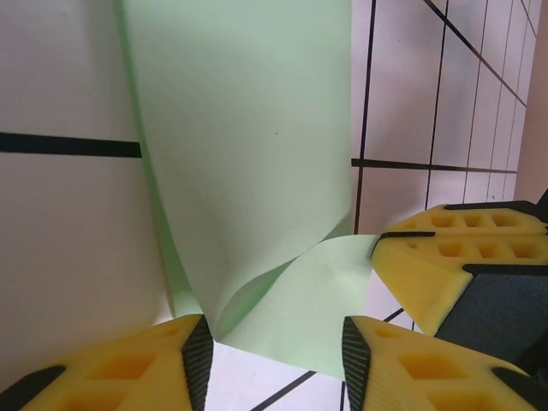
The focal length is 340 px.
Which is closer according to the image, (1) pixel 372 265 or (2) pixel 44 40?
(2) pixel 44 40

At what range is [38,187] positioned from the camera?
7.2cm

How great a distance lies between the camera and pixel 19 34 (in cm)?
6.7

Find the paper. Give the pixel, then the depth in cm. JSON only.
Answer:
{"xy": [248, 128], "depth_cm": 11.3}

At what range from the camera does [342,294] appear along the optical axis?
17.0 cm

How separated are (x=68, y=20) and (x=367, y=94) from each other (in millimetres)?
132

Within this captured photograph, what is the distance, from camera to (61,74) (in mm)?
73

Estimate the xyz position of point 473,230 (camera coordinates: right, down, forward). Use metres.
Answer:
(0.084, 0.010, 0.140)

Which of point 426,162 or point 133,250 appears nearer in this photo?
point 133,250

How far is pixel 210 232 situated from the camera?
0.352 feet

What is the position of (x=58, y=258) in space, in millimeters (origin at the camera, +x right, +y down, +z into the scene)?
(-49, 12, 77)

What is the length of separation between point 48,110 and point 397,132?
175mm

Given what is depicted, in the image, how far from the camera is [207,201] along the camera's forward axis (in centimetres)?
10.5

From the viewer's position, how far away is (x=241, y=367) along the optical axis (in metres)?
0.13

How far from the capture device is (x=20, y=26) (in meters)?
0.07

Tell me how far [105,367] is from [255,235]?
65mm

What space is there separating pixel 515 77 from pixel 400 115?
0.34 m

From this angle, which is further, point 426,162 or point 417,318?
point 426,162
